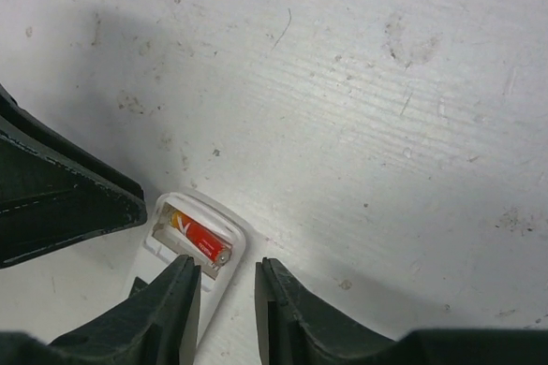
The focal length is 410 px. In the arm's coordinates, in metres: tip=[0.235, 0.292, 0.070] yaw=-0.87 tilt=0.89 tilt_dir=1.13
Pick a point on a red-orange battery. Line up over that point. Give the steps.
Red-orange battery: at (206, 241)
Going straight down, the gripper lands at: (285, 239)
Error right in the picture: about -0.033 m
Error up in the picture: about -0.001 m
Picture right, in the arm's axes = (cos(yaw), sin(yaw)) = (cos(-0.87), sin(-0.87)) = (0.645, -0.764)
Picture up, in the arm's axes = (-sin(yaw), cos(yaw)) = (0.764, 0.645)
Move = error right * picture right + error up * picture up = -0.033 * (0.645, -0.764) + (-0.001) * (0.764, 0.645) = (-0.022, 0.025) m
New position = tip + move = (0.235, 0.292) + (-0.022, 0.025) = (0.213, 0.317) m
Distance to move = sqrt((-0.022)^2 + 0.025^2) = 0.033 m
Lined up before the move (within 0.02 m)? 0.033 >= 0.02, so no
